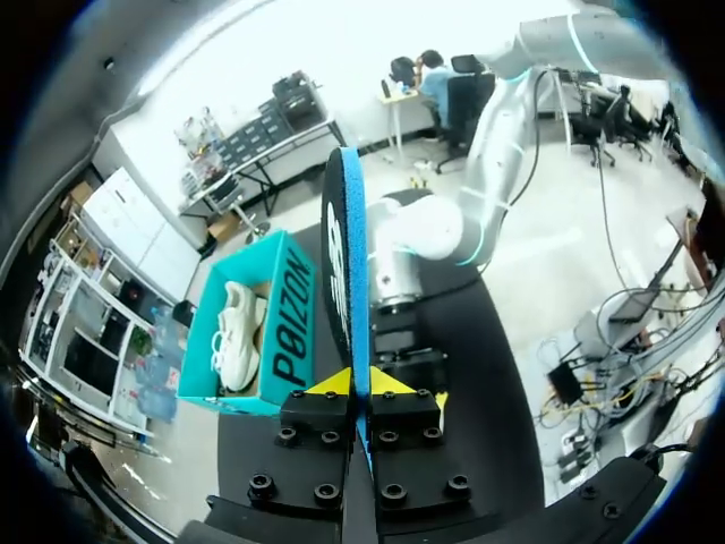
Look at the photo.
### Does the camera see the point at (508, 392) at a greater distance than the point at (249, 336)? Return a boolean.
False

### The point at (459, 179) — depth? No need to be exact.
1.89 m.

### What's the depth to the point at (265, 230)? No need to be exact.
2.50 m.

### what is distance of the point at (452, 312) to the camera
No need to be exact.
0.45 m.

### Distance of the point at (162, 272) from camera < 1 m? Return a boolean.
False

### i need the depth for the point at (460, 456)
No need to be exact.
0.29 m.

